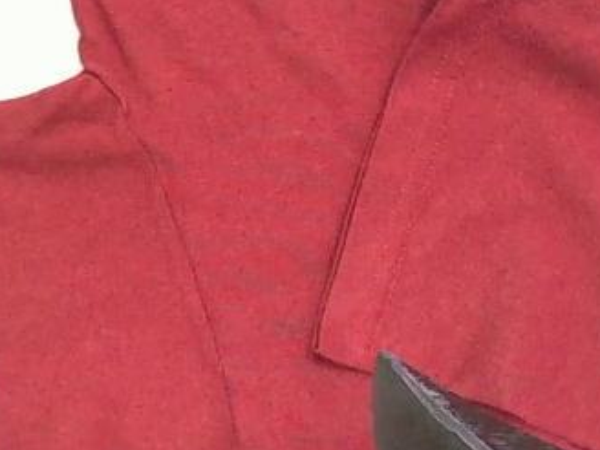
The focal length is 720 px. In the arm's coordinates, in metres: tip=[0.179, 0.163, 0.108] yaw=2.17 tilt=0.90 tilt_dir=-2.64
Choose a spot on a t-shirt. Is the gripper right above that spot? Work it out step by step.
T-shirt: pixel (428, 105)
Where the gripper would land: (156, 344)
Offset right in the image: about 0.096 m
Offset up in the image: about 0.084 m
Image right, in the arm's axes = (cos(yaw), sin(yaw)) = (cos(2.17), sin(2.17)) = (-0.564, 0.826)
Image up, in the arm's axes = (-sin(yaw), cos(yaw)) = (-0.826, -0.564)
Move = offset right * image right + offset up * image up = 0.096 * (-0.564, 0.826) + 0.084 * (-0.826, -0.564) = (-0.124, 0.032) m
Goal = tip + move = (0.179, 0.163) + (-0.124, 0.032) = (0.055, 0.195) m
Length of the move = sqrt((-0.124)^2 + 0.032^2) = 0.128 m
Lined up (within 0.02 m)? 0.128 >= 0.02, so no
